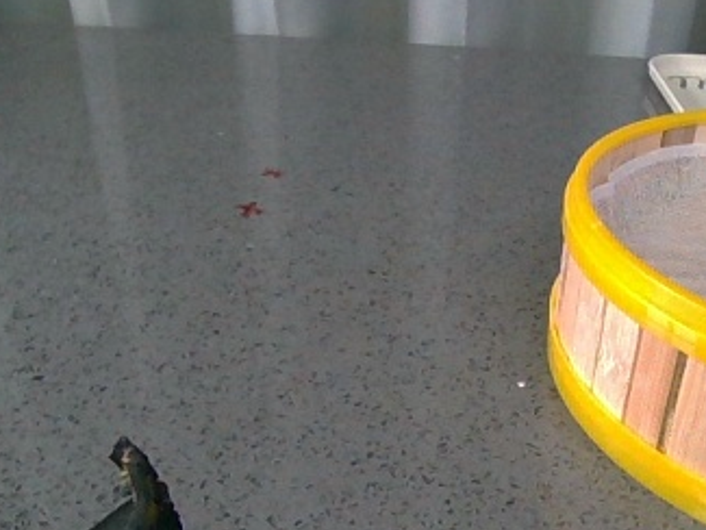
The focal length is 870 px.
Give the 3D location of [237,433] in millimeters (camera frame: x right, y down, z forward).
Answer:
(-37, 55, 284)

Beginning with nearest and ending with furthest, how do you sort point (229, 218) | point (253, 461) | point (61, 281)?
point (253, 461)
point (61, 281)
point (229, 218)

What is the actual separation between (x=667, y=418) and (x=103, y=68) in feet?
1.746

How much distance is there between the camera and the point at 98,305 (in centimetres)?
35.8

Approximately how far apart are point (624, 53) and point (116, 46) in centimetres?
40.8

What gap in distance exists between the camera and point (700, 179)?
1.216 feet

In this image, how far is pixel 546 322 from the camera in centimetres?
34.1

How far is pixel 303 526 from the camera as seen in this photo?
9.68 inches

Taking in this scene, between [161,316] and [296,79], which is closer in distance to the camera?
[161,316]

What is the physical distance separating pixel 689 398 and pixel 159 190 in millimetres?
307

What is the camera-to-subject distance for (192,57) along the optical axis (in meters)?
0.693

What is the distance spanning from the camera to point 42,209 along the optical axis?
1.448 feet

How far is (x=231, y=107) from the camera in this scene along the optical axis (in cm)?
58.1

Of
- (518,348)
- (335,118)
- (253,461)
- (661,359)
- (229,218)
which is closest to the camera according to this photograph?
(661,359)

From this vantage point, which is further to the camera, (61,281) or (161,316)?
(61,281)

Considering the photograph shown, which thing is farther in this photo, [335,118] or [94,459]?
[335,118]

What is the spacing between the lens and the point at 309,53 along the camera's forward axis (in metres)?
0.704

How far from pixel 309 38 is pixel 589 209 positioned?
0.506 meters

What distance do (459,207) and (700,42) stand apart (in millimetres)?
398

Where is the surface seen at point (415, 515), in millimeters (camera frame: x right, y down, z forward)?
(18, 73, 248)

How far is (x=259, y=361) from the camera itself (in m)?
0.321

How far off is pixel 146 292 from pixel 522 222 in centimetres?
18.0

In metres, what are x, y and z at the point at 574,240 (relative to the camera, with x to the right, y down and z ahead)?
(0.072, -0.008, 0.277)
